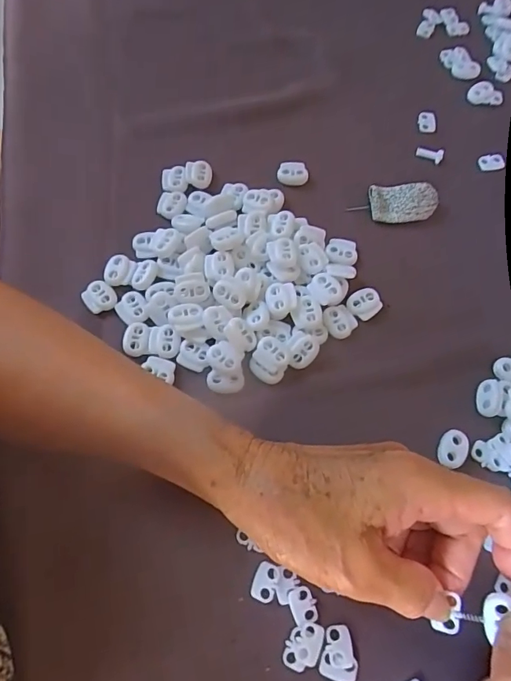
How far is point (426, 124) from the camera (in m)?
0.36
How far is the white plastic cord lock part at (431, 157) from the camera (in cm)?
35.0
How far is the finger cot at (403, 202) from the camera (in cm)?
32.9
